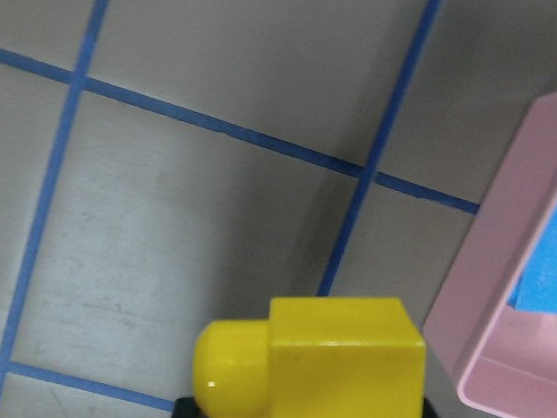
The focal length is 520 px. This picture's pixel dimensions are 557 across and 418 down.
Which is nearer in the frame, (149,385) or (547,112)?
(547,112)

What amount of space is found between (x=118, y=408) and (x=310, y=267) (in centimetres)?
20.8

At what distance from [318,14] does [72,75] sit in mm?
194

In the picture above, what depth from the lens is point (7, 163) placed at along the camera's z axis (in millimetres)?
408

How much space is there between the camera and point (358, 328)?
13.9 cm

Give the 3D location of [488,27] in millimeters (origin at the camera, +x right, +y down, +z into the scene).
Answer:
(166, -143, 421)

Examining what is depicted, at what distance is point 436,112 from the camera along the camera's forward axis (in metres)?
0.429

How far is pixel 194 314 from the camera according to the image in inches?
17.32

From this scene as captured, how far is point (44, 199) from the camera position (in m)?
0.415

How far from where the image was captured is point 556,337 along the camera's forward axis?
1.540ft

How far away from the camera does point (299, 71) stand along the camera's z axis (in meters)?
0.415

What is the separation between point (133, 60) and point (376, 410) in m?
0.345

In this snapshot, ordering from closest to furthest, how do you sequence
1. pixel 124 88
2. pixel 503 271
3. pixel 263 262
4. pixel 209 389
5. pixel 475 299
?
1. pixel 209 389
2. pixel 503 271
3. pixel 475 299
4. pixel 124 88
5. pixel 263 262

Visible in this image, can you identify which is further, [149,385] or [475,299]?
[149,385]

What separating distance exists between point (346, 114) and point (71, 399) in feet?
1.099

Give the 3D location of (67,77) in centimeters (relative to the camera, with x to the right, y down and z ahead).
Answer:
(-16.2, -10.1, 40.2)

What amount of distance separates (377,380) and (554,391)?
0.391m

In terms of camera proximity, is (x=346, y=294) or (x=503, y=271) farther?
(x=346, y=294)

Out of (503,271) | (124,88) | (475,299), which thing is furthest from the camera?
(124,88)

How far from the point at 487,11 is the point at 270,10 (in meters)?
0.171

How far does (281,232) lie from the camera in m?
0.435

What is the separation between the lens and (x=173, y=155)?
0.418 m

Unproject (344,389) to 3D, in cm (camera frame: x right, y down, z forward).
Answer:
(1.7, 4.7, 13.5)
